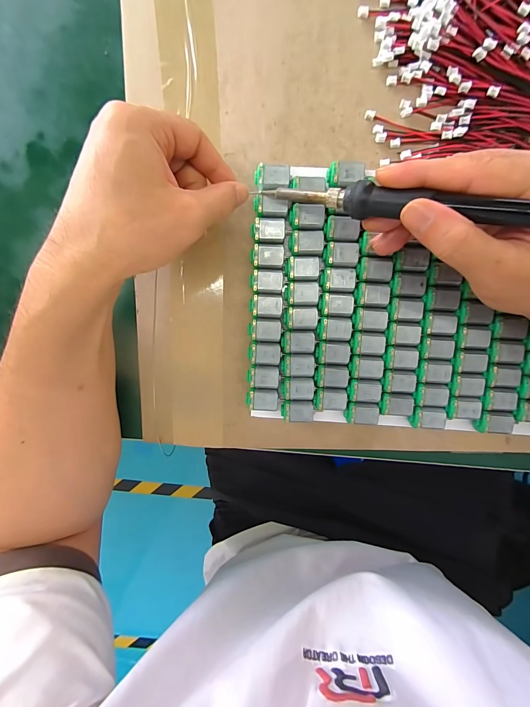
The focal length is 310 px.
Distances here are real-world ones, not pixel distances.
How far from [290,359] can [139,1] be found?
29.9 cm

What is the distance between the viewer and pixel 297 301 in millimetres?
246

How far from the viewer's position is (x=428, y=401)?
252 mm

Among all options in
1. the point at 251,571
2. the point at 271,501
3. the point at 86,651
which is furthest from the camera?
the point at 271,501

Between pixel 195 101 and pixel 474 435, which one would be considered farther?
pixel 474 435

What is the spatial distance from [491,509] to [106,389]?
48.4 centimetres

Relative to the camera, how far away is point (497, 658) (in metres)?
0.199

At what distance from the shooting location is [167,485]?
1.092 m

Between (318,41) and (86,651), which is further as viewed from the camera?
(318,41)

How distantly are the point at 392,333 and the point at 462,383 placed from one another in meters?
0.070

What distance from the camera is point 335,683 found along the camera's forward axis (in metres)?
0.201

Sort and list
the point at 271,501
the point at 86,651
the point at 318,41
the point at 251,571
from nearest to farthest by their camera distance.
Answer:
the point at 86,651
the point at 318,41
the point at 251,571
the point at 271,501

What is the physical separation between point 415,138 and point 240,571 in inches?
15.98

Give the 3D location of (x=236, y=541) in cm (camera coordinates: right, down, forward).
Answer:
(-4.2, 27.8, 45.7)

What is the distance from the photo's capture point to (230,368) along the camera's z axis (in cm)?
27.0

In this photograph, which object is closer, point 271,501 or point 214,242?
point 214,242

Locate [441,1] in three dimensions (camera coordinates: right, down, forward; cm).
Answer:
(12.1, -24.1, 21.2)

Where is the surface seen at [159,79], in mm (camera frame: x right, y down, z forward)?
(-83, -216, 243)

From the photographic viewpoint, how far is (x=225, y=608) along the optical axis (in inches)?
10.35

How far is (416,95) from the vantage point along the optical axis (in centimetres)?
23.4

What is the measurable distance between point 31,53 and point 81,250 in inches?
8.66

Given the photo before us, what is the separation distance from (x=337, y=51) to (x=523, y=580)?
4.412 feet

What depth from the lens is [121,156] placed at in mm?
157
